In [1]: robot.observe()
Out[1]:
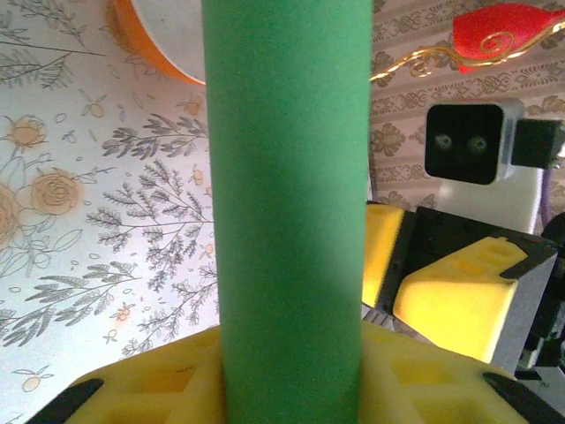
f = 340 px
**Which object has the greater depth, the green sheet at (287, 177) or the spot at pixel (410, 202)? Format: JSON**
{"answer": "spot at pixel (410, 202)"}

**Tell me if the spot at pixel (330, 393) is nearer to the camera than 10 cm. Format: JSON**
{"answer": true}

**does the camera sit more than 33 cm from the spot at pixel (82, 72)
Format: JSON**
{"answer": false}

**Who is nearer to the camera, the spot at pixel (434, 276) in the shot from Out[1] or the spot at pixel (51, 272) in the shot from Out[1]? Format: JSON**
{"answer": "spot at pixel (434, 276) in the shot from Out[1]"}

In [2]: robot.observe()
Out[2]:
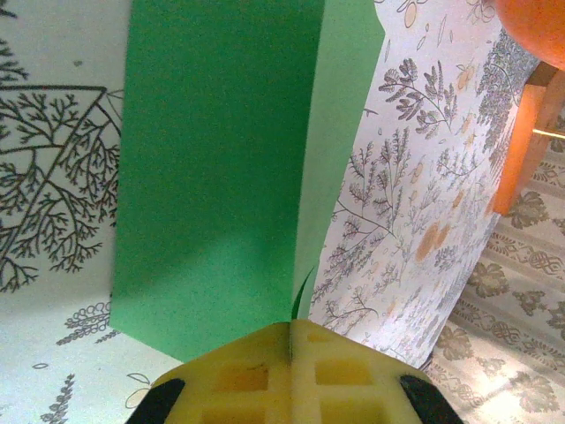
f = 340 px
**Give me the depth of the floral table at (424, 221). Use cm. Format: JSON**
{"answer_cm": 26.9}

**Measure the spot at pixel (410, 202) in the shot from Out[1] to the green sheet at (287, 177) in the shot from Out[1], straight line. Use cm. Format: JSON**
{"answer_cm": 71.3}

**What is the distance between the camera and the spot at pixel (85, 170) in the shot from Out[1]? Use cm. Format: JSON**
{"answer_cm": 23.2}

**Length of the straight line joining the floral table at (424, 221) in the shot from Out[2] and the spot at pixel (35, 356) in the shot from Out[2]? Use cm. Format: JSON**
{"answer_cm": 25.3}

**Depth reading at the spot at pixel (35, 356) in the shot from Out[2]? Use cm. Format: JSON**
{"answer_cm": 8.4}

